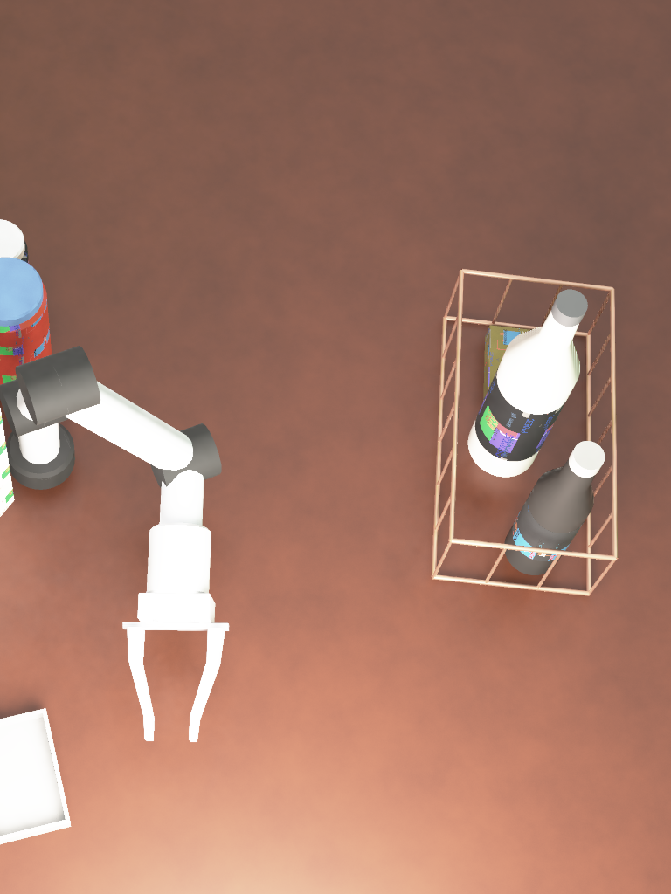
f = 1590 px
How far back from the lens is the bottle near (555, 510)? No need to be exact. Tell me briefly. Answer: Maybe 1.5 m.
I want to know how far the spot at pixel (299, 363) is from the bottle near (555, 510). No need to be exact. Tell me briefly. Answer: Approximately 0.4 m.
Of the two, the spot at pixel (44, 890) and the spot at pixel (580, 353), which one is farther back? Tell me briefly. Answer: It's the spot at pixel (580, 353).
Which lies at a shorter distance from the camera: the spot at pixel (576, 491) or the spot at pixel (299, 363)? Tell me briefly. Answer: The spot at pixel (576, 491) is closer to the camera.
